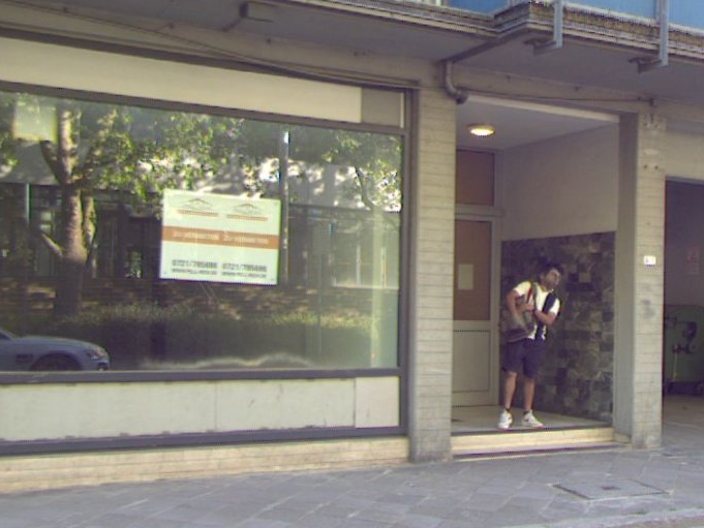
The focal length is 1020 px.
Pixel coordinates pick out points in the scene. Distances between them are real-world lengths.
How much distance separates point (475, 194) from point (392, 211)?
338cm

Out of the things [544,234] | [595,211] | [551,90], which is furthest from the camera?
[544,234]

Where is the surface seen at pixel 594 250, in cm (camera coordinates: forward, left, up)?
(1074, -262, 14)

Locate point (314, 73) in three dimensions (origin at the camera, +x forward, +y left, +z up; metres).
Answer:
(8.93, 0.30, 1.57)

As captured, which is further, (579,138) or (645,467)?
(579,138)

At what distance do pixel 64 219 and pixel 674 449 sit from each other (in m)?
14.9

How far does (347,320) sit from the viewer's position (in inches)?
400

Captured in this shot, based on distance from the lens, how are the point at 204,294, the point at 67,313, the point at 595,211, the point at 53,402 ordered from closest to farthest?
the point at 53,402 < the point at 595,211 < the point at 204,294 < the point at 67,313

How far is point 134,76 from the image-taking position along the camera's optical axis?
8.35 meters

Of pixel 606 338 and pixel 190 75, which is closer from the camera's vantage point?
pixel 190 75

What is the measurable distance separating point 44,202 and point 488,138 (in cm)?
935

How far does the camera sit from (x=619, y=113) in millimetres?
10489

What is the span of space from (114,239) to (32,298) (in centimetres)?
235

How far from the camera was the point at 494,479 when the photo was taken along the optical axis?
833 cm

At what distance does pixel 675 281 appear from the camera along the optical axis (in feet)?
56.6

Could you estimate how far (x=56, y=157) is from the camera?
14791 millimetres

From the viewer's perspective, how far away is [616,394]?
34.2 feet

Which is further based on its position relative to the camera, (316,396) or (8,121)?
(316,396)

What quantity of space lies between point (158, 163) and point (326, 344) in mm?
3153

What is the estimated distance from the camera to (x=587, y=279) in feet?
35.8

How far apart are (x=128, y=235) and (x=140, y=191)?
4.23 m

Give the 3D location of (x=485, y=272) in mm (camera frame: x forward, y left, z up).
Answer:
(12538, -1671, -102)

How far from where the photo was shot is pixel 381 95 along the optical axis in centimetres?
927
